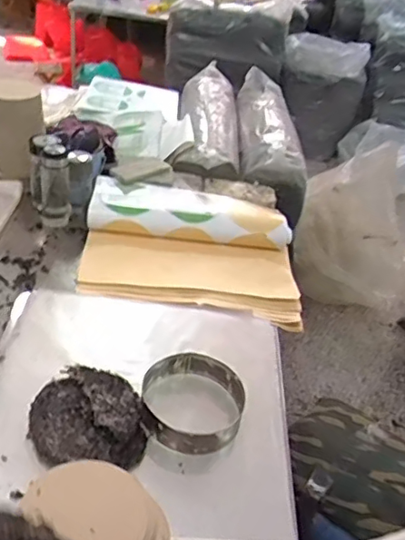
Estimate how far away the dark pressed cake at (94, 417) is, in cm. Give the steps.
Edges: (28, 416), (144, 416)
True span ≈ 19.0 cm
Apparent span = 144 - 28 = 116 px
Focal length ≈ 570 px
Depth = focal length · true span / apparent span = 570 · 19.0 / 116 = 93.4 cm
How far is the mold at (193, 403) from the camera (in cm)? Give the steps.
Edges: (141, 400), (246, 400)
True span ≈ 17.7 cm
Apparent span = 246 - 141 = 105 px
Depth = focal length · true span / apparent span = 570 · 17.7 / 105 = 96.1 cm
